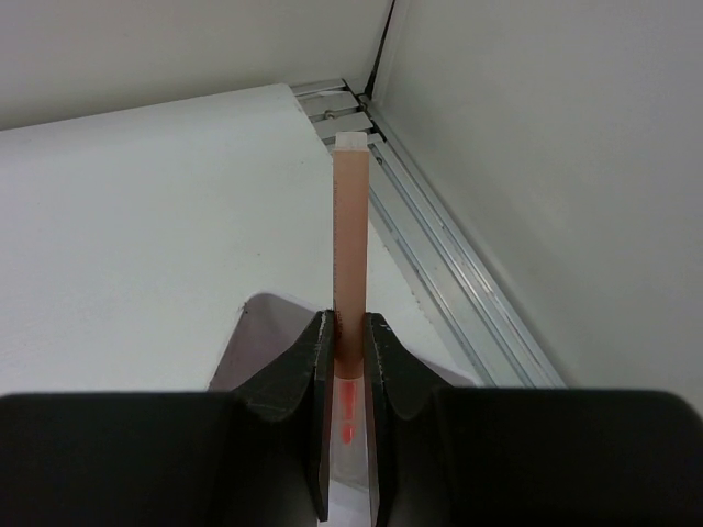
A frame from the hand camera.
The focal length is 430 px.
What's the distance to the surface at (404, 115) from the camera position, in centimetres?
44.9 centimetres

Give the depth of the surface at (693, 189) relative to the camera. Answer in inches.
10.0 inches

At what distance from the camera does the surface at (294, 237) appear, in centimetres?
32.8 centimetres

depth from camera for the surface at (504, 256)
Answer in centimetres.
39.9 centimetres

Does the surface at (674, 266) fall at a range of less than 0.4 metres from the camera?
yes

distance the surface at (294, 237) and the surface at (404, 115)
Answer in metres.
0.206 metres

